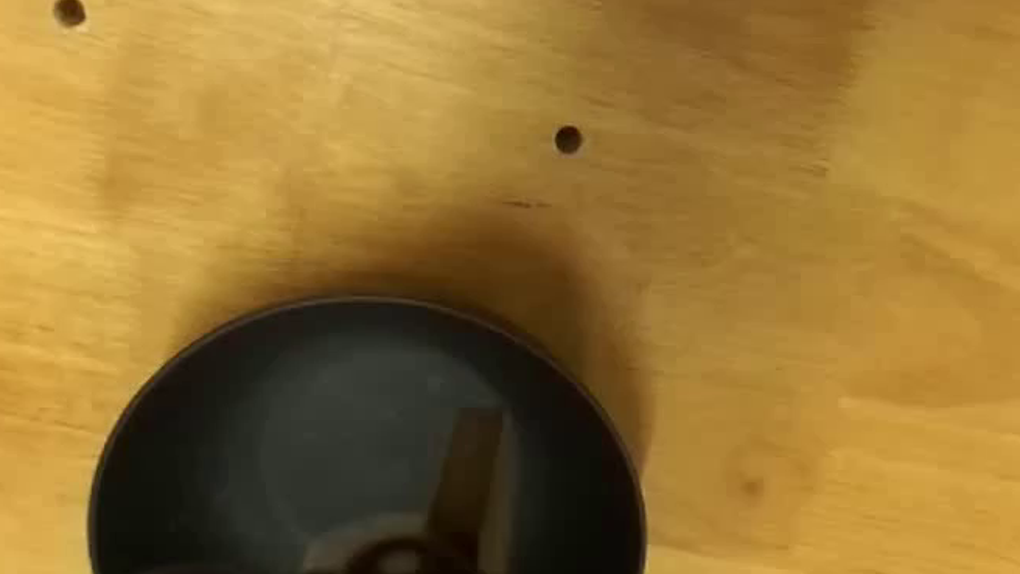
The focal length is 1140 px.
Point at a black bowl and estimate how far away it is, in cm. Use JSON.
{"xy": [280, 439], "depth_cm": 40.4}
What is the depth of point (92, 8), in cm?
35.3
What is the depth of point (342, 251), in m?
0.387
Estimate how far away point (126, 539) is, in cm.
36.8
